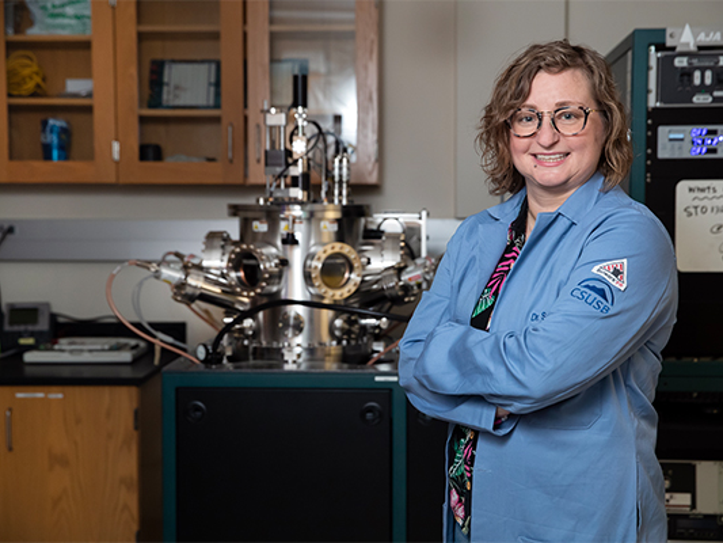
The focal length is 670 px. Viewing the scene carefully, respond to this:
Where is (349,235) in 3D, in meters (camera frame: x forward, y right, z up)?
(1.80, -0.03, 0.10)

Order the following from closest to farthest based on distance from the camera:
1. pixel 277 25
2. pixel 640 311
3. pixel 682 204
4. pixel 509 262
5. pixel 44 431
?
pixel 640 311
pixel 509 262
pixel 682 204
pixel 44 431
pixel 277 25

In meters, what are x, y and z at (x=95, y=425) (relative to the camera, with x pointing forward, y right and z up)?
(1.84, -0.72, -0.42)

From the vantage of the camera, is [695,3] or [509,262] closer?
[509,262]

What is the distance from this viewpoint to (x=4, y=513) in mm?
1879

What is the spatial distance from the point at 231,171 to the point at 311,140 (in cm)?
29

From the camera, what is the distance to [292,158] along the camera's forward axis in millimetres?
1850

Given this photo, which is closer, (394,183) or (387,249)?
(387,249)

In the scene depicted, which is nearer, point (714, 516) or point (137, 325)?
point (714, 516)

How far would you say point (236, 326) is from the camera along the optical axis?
1793mm

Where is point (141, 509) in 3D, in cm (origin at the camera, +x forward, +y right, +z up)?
(190, -62, -67)

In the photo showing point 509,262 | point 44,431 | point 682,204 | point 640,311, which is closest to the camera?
point 640,311

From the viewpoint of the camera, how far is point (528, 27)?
2.30m

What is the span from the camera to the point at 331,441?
65.1 inches

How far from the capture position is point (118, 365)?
202 cm

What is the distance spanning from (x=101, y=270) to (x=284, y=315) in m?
1.05

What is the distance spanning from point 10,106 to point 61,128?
0.17 metres

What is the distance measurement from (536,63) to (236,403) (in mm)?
1066

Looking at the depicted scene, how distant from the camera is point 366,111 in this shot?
2209 mm

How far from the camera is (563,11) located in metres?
2.29

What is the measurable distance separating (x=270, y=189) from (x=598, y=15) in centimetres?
135

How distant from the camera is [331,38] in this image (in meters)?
2.21

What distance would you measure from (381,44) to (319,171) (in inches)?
24.4
